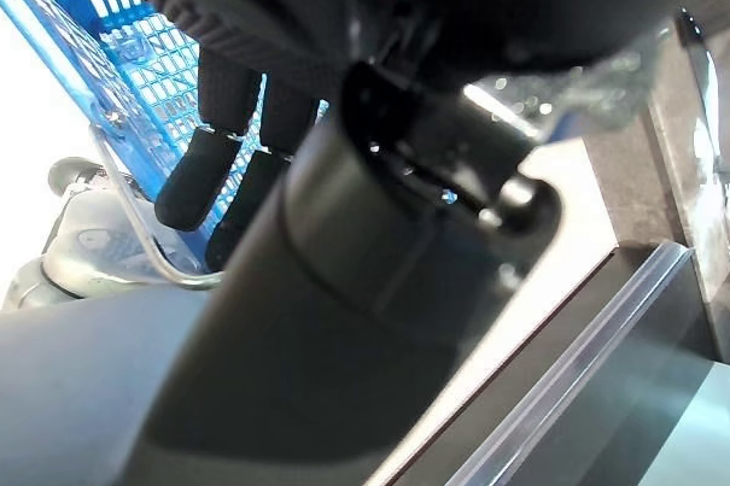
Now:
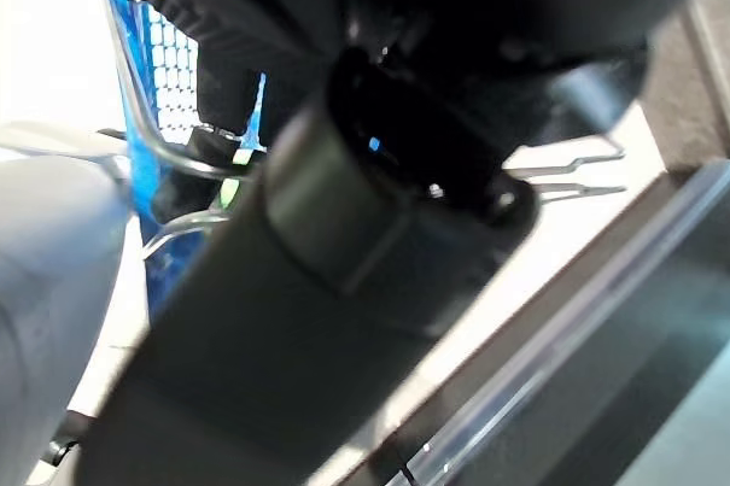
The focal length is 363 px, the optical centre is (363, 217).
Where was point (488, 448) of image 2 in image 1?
out of view
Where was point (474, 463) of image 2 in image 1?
out of view
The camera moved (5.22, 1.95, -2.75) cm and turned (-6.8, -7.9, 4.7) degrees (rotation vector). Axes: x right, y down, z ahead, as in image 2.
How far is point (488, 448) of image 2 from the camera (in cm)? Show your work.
Same point in image 1: out of view, so can't triangulate
Depth by eye ~ 52.3 cm
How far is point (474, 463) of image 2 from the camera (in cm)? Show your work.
Same point in image 1: out of view, so can't triangulate
Depth by eye ~ 51.8 cm
